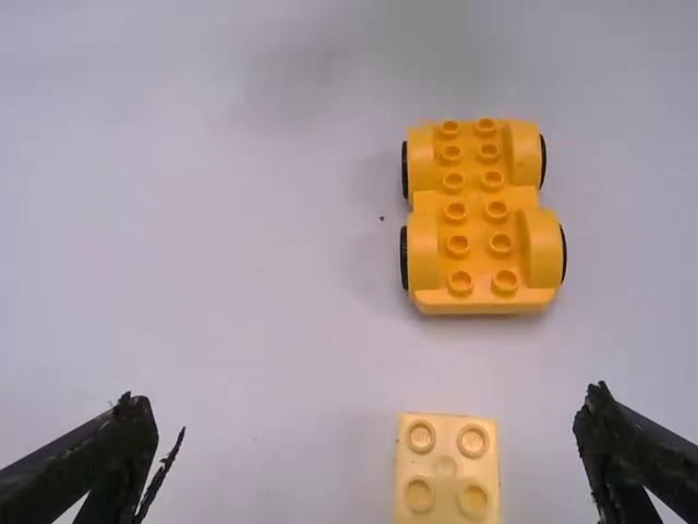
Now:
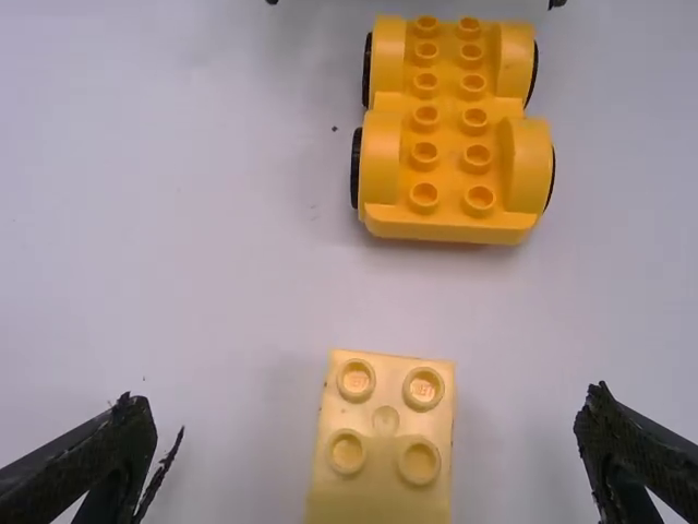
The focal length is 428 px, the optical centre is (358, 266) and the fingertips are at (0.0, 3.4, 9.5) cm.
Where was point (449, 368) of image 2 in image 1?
[493, 424]
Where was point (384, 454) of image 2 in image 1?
[448, 494]
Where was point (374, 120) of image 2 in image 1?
[415, 222]
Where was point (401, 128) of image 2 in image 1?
[437, 223]
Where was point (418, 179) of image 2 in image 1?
[454, 268]
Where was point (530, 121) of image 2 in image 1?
[541, 212]
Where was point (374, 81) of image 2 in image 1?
[411, 183]
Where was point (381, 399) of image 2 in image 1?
[440, 450]
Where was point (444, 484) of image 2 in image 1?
[495, 516]
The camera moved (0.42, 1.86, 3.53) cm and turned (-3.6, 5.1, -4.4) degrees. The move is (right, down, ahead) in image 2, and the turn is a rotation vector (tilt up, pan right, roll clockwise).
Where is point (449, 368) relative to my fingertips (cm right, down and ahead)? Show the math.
Same point in image 1: (493, 424)
Lens distortion: small
Corrected for the turn = (493, 424) rotated by (3.6, -5.1, 4.4) degrees = (439, 399)
Parallax in y = 399 - 368 = 31 px
Pixels from centre = 399 - 266 = 133 px
Depth = (focal length * move down - pixels from centre * move ahead) / parallax = (428 * 1.86 - 133 * 3.53) / 31 = (796.08 - 469.49) / 31 = 326.59 / 31 = 10.5 cm
Right of the camera = (x - centre x) * depth / focal length = (449 - 358) * 10.5 / 428 = 2.2 cm
Down from the camera = (y - centre y) * depth / focal length = (368 - 266) * 10.5 / 428 = 2.5 cm
From the fingertips = (right, down, depth) - fingertips = (2.2, 2.5, 10.5) - (0.0, 3.4, 9.5) = (2.2, -0.9, 1.0) cm
Between the fingers? maybe
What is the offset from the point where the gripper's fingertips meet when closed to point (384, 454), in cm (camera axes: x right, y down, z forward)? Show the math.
Same point in image 1: (448, 494)
Lens distortion: small
Corrected for the turn = (448, 494) rotated by (3.6, -5.1, 4.4) degrees = (391, 462)
Parallax in y = 462 - 454 = 8 px, too small to triangulate
Depth by eye ≈ 9.7 cm
Right of the camera = (x - centre x) * depth / focal length = (384 - 358) * 9.7 / 428 = 0.6 cm
Down from the camera = (y - centre y) * depth / focal length = (454 - 266) * 9.7 / 428 = 4.3 cm
From the fingertips = (right, down, depth) - fingertips = (0.6, 4.3, 9.7) - (0.0, 3.4, 9.5) = (0.6, 0.9, 0.2) cm
Between the fingers? yes
